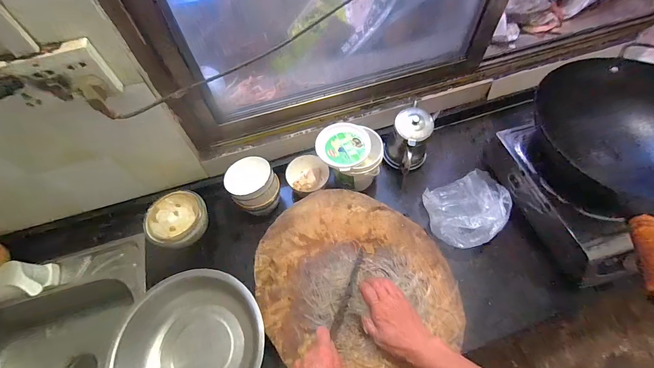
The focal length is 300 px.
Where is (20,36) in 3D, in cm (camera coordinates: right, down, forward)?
(-41.0, -19.7, 40.0)

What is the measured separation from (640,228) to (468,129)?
48.3 centimetres

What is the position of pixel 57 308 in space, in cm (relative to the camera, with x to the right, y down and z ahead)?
(-70.6, 32.5, 78.3)

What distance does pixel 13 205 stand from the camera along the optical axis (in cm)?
69.5

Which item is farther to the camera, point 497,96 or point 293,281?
point 497,96

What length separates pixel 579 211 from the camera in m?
0.610

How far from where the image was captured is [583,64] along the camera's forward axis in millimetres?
684

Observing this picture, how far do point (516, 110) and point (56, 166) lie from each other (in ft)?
3.648

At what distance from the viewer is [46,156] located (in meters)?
0.631

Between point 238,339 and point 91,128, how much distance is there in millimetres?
517

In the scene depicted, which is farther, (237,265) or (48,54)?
(237,265)

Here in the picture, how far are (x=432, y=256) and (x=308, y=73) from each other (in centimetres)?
59.2

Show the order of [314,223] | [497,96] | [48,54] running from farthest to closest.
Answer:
1. [497,96]
2. [314,223]
3. [48,54]

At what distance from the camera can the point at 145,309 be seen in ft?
1.966

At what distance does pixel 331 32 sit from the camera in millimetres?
967

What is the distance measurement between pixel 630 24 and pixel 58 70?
3.999 ft

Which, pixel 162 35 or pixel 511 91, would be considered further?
pixel 511 91

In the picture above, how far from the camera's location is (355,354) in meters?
0.520

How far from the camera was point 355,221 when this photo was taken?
2.133ft

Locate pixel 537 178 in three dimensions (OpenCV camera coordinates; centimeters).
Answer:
(47.1, -1.2, 67.0)

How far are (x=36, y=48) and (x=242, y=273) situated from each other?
56.2 centimetres

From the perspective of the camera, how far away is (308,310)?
56.4cm

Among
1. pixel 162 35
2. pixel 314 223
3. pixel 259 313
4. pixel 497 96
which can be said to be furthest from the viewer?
pixel 497 96
